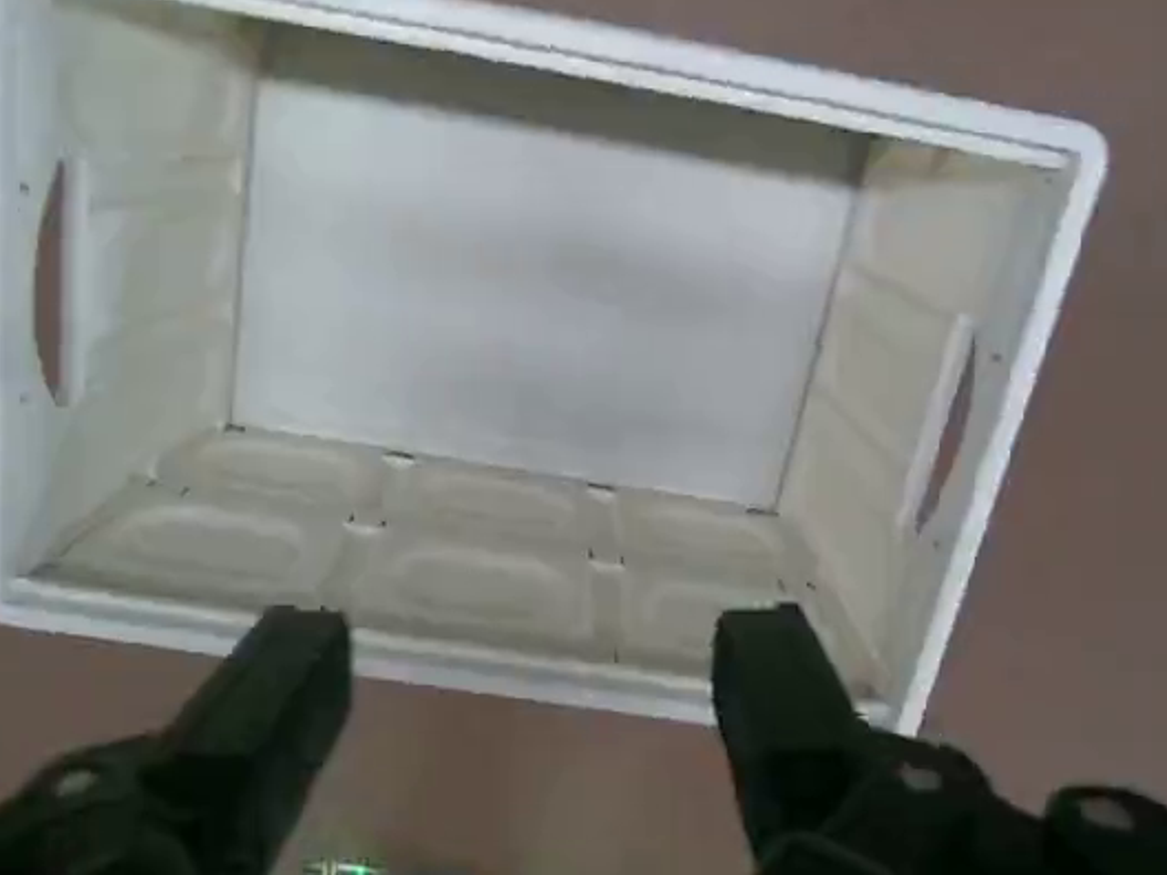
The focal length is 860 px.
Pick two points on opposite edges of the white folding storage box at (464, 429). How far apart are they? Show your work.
Real size ≈ 28.2 cm
Edges: (417, 682), (541, 17)
Apparent size = √((541 - 417)² + (682 - 17)²) = 676 px
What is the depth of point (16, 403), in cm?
34.7
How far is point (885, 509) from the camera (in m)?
0.434
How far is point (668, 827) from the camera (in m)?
0.672
